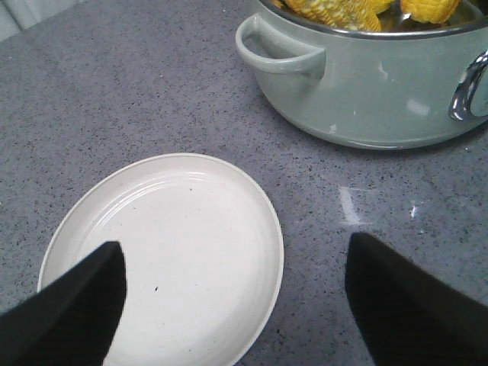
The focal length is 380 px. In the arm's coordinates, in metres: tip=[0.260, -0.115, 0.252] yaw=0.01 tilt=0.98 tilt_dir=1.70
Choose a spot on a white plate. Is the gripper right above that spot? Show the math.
White plate: at (194, 224)
Going straight down, the gripper lands at: (275, 350)
Offset right in the image ≈ -0.064 m
Offset up in the image ≈ 0.101 m
Image right, in the arm's axes = (cos(yaw), sin(yaw)) = (cos(0.01), sin(0.01)) = (1.000, 0.010)
Image up, in the arm's axes = (-sin(yaw), cos(yaw)) = (-0.010, 1.000)
Move = offset right * image right + offset up * image up = -0.064 * (1.000, 0.010) + 0.101 * (-0.010, 1.000) = (-0.065, 0.100) m
Goal = tip + move = (0.260, -0.115) + (-0.065, 0.100) = (0.195, -0.015) m
Distance to move = sqrt((-0.065)^2 + 0.100^2) = 0.119 m
Lined up (within 0.02 m)? 0.119 >= 0.02, so no
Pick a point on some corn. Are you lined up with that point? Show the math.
Corn: at (436, 11)
Going straight down, the gripper lands at: (275, 350)
Offset right in the image ≈ 0.161 m
Offset up in the image ≈ 0.254 m
Image right, in the arm's axes = (cos(yaw), sin(yaw)) = (cos(0.01), sin(0.01)) = (1.000, 0.010)
Image up, in the arm's axes = (-sin(yaw), cos(yaw)) = (-0.010, 1.000)
Move = offset right * image right + offset up * image up = 0.161 * (1.000, 0.010) + 0.254 * (-0.010, 1.000) = (0.158, 0.256) m
Goal = tip + move = (0.260, -0.115) + (0.158, 0.256) = (0.418, 0.141) m
Distance to move = sqrt(0.158^2 + 0.256^2) = 0.301 m
Lined up (within 0.02 m)? 0.301 >= 0.02, so no
